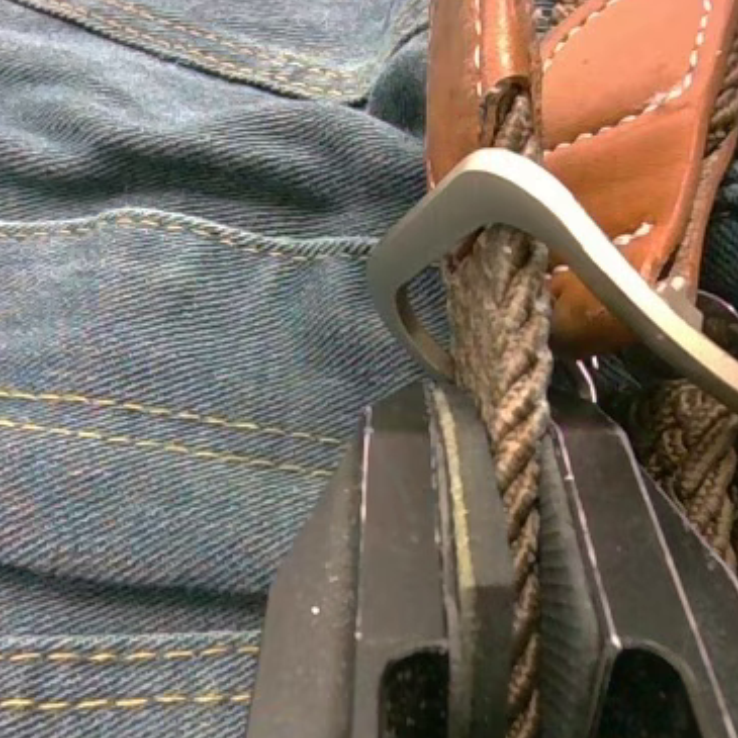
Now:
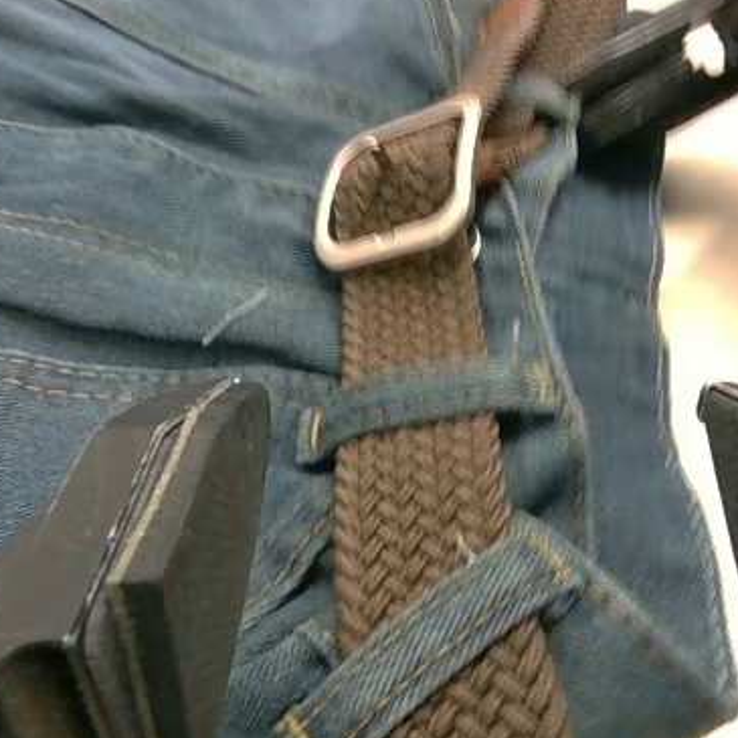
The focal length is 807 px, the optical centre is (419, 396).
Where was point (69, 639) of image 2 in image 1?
on the gripper
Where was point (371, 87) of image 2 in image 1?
hidden
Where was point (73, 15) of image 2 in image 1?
[39, 26]
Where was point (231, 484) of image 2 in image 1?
on the gripper
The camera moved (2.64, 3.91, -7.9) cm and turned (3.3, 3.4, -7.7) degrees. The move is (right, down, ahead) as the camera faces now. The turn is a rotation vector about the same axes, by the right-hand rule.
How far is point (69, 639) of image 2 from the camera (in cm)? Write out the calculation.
In image 1: it moves with the camera, so can't triangulate
Depth by eye ≈ 5.6 cm
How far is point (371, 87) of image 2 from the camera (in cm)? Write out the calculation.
In image 1: hidden, so can't triangulate
Depth by eye ≈ 26.9 cm
